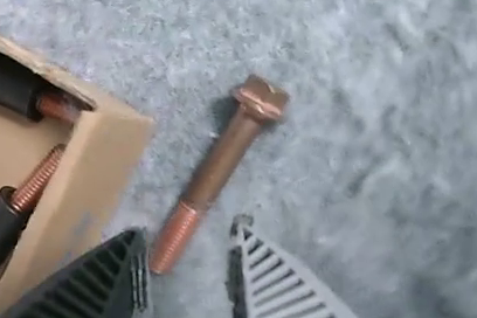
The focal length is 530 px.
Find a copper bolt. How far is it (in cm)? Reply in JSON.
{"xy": [262, 99], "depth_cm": 16.2}
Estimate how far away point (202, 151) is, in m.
0.181
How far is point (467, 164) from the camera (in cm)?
15.5
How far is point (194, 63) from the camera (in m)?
0.182
